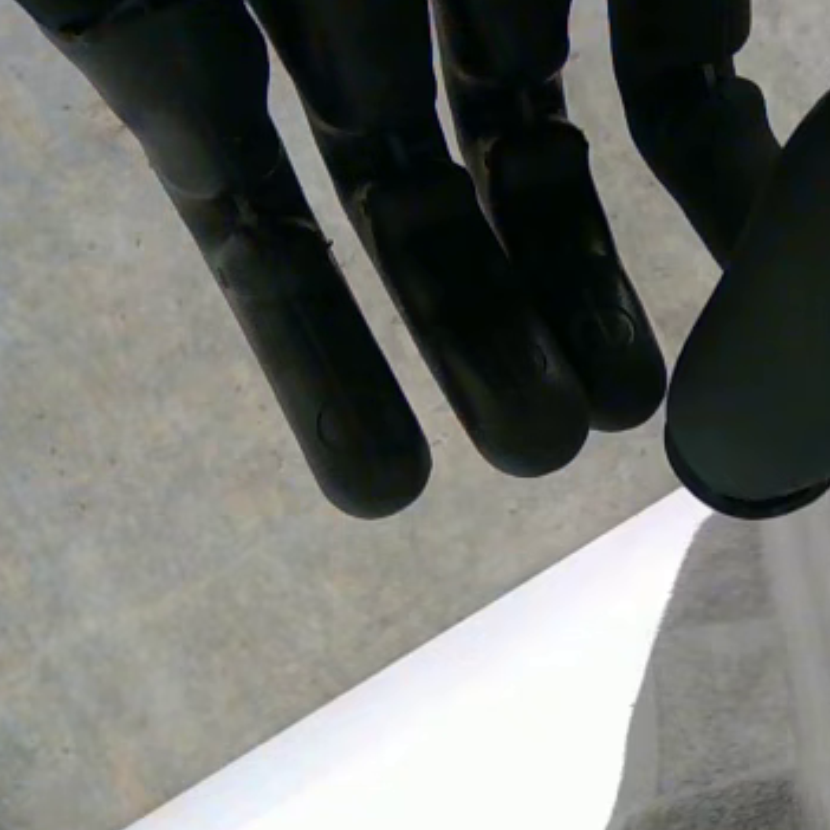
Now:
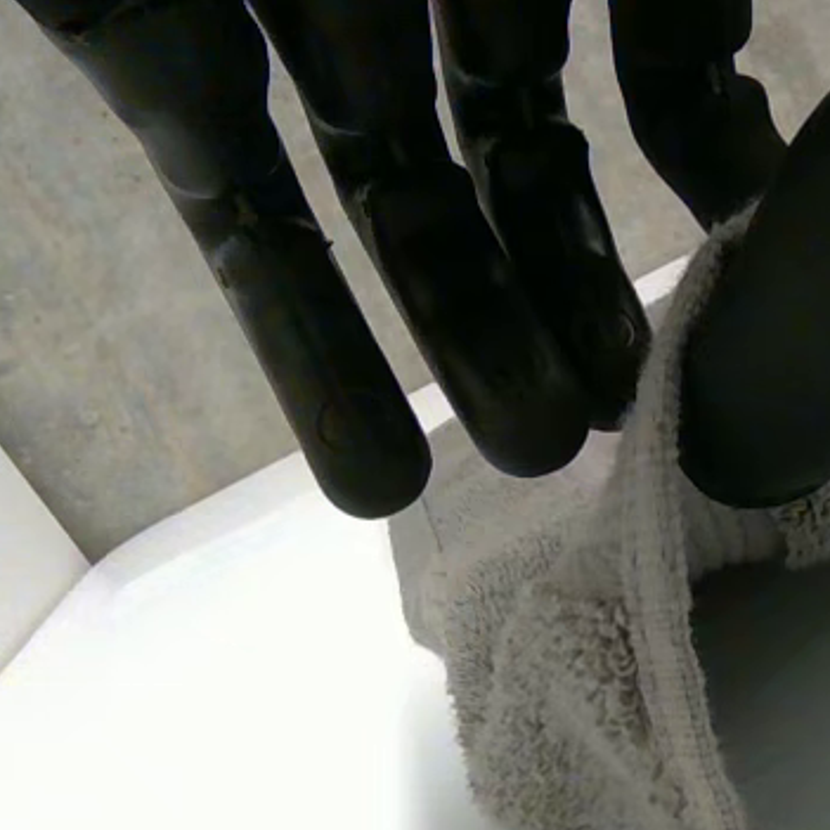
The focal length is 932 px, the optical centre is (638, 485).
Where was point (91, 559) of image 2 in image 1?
out of view
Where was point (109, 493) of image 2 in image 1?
[49, 817]
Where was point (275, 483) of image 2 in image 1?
[219, 799]
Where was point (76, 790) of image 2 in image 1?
out of view
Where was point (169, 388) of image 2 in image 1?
[113, 704]
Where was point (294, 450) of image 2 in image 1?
[241, 753]
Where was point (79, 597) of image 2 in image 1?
out of view
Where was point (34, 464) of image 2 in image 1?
out of view
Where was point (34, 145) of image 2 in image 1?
out of view
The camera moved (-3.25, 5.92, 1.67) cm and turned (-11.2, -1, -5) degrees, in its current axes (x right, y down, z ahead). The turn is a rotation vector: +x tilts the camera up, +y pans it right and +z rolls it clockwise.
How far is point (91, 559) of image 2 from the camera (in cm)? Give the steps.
Match in image 1: out of view, so can't triangulate
Estimated depth ≈ 65.2 cm
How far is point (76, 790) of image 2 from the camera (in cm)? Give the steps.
Match in image 1: out of view, so can't triangulate
Estimated depth ≈ 31.9 cm
